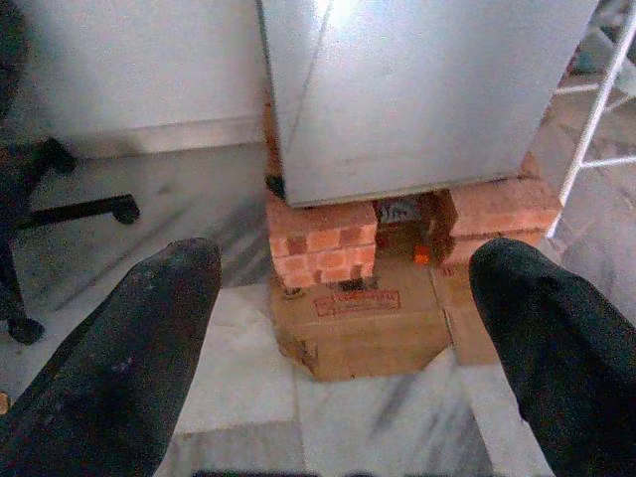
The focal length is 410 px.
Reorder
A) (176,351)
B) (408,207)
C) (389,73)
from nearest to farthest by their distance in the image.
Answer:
(176,351), (389,73), (408,207)

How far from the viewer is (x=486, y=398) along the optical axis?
0.74 m

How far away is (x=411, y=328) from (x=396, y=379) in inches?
4.21

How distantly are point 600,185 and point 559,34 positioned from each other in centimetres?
65.3

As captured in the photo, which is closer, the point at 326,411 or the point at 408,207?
the point at 326,411

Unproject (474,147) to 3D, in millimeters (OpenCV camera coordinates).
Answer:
(257, -154, 667)

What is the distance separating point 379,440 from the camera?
69.9cm

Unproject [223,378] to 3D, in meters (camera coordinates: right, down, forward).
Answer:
(-0.185, 0.263, 0.759)

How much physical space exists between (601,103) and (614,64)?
7.2 centimetres

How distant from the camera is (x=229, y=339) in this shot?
2.626ft

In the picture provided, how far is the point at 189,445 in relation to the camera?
0.69 metres

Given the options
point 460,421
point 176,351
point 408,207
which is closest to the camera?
point 176,351

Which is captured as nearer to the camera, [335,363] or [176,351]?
[176,351]

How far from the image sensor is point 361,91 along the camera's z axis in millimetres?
541

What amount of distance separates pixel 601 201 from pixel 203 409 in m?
1.04

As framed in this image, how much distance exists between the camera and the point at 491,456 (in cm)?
68.3

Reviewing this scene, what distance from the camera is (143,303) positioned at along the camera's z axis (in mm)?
68

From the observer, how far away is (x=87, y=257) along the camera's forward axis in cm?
90.8

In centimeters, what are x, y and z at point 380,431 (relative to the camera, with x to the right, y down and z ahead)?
(10.5, 34.0, 70.6)

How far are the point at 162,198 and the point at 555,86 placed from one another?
2.851 ft

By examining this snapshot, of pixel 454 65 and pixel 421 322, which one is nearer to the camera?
pixel 454 65

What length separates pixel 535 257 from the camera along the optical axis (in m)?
0.09

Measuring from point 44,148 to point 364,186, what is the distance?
859mm
